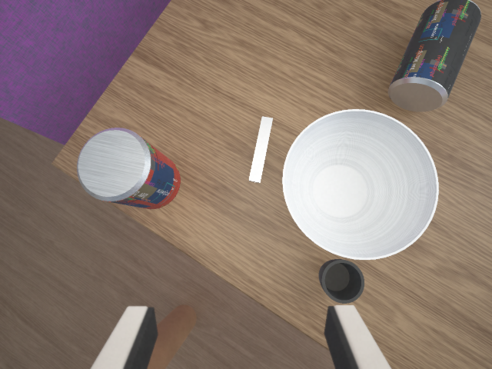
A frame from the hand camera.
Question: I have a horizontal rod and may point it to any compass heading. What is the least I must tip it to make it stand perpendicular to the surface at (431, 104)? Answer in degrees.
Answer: 0°.

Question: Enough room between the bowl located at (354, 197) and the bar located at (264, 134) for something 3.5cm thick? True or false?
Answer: True.

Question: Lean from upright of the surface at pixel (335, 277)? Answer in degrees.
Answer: 90°.

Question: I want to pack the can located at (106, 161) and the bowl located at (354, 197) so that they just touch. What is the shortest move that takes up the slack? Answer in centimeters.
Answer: 13.0cm.

